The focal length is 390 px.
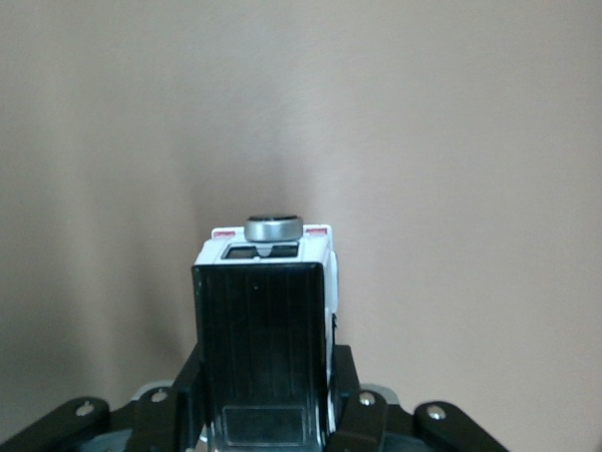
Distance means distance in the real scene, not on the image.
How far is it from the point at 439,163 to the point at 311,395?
0.17m

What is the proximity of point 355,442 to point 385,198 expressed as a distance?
166 millimetres

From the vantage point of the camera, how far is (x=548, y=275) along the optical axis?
0.25 m

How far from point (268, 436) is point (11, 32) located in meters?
0.25

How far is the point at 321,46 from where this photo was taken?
22.8 centimetres

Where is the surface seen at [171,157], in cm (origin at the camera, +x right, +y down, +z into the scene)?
(-7.6, -4.0, 22.6)

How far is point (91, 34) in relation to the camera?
0.22 meters

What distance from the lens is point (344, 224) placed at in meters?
0.24

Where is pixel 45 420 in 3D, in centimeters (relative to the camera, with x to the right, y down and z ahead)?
(-7.0, 5.3, 10.4)

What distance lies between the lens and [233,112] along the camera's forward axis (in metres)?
0.23

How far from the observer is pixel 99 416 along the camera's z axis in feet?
0.35

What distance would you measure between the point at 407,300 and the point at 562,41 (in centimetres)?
18.9

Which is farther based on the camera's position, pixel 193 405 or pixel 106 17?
pixel 106 17

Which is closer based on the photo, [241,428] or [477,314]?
[241,428]

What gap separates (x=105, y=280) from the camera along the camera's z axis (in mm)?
228

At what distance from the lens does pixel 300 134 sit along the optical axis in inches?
9.08
